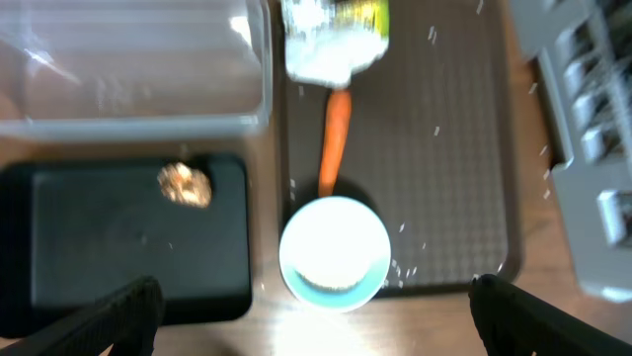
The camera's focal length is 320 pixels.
For the carrot stick at column 339, row 104 to reach the white bowl at column 337, row 218, which vertical direction in the image does it need to move? Answer: Down.
Does the white bowl at column 337, row 218 have a width smaller than 0.06m? True or false? Answer: False.
